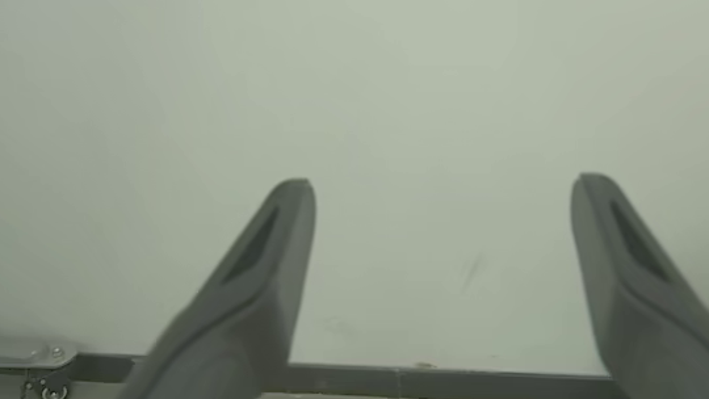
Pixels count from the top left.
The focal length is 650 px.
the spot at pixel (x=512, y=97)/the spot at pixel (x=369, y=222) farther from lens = spot at pixel (x=369, y=222)
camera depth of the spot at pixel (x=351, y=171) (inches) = 30.5
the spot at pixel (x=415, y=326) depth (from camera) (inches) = 33.7
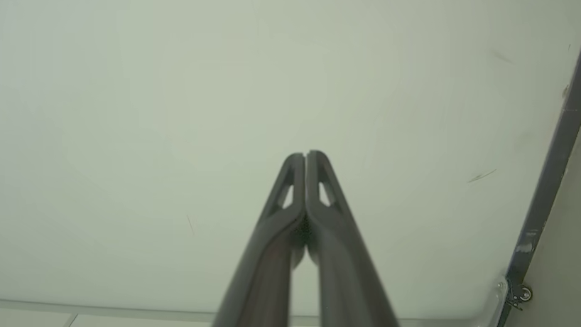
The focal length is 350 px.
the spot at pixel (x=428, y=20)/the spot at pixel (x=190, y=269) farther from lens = spot at pixel (x=190, y=269)
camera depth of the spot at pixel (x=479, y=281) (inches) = 39.1
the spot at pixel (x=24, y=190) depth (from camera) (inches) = 34.3
